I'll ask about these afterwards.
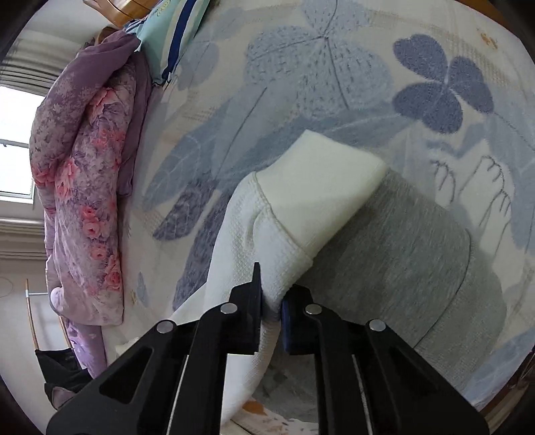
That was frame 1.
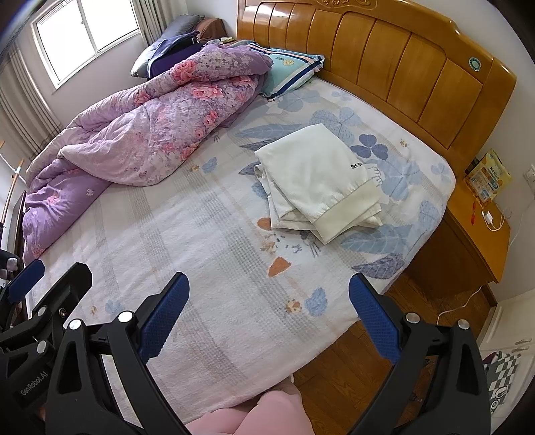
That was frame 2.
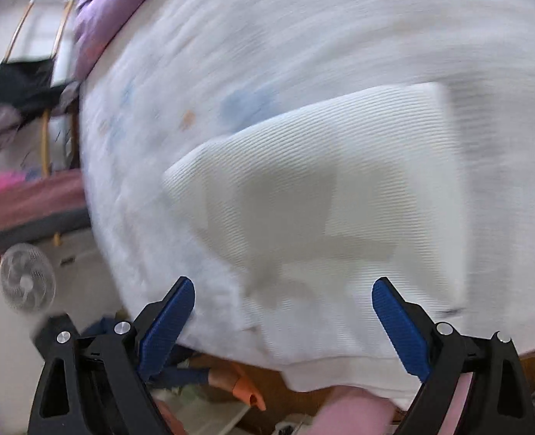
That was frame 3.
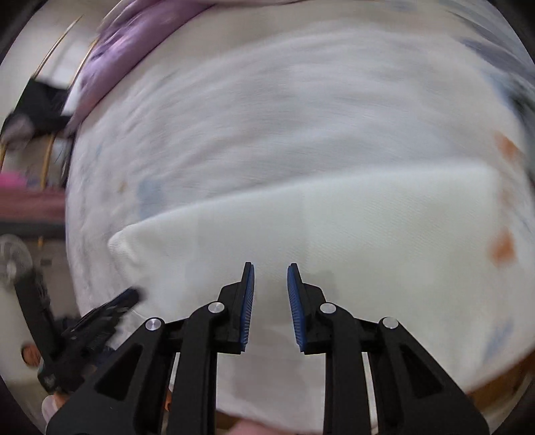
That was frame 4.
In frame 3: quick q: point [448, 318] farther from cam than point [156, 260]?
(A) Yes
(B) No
B
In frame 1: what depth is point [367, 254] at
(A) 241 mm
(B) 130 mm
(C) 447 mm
B
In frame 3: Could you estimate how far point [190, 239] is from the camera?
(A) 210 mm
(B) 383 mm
B
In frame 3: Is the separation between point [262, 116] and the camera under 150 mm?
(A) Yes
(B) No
B
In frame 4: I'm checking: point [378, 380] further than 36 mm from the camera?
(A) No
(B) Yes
B
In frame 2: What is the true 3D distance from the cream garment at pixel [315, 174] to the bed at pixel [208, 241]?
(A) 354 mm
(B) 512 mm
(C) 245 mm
A
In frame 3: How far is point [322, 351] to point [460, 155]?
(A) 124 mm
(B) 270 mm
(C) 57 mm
B
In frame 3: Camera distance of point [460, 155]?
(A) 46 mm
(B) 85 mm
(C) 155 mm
C
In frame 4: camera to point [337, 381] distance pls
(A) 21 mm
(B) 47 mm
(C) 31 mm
B
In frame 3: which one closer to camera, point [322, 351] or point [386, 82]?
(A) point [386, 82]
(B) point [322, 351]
A
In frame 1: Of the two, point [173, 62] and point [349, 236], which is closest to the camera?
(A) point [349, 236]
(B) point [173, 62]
A
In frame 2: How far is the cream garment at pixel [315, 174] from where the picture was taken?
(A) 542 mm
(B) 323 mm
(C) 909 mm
A
